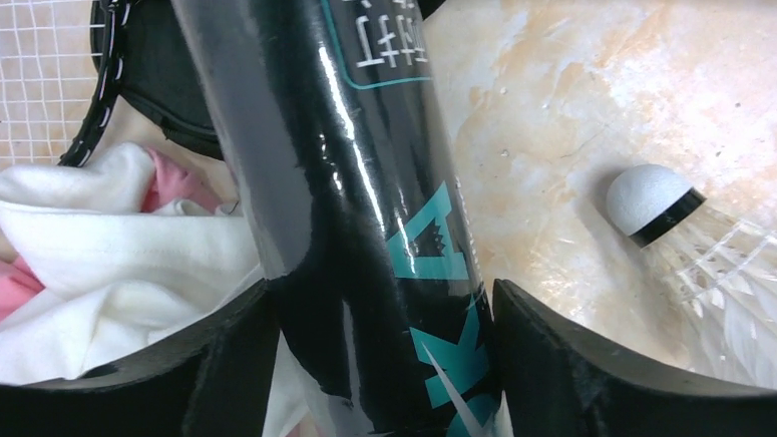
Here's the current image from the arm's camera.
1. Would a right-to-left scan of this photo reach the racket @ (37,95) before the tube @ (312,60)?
No.
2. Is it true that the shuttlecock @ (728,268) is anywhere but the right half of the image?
No.
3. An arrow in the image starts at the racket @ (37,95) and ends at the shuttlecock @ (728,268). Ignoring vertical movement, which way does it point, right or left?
Right.
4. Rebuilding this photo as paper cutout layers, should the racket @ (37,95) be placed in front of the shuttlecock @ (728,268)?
No.
